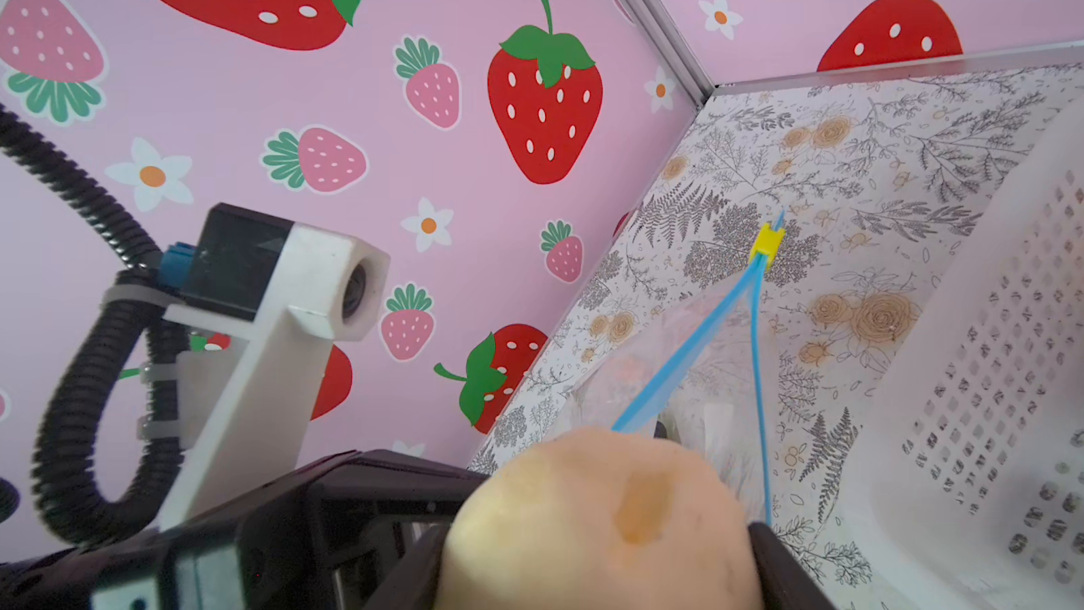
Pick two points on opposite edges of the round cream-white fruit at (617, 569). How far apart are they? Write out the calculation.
Actual size ~ 5.3 cm
Endpoints: (441, 569), (755, 569)
Size in the image = 755 - 441 = 314 px
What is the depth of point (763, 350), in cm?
41.0
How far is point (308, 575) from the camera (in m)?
0.124
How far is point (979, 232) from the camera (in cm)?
23.7
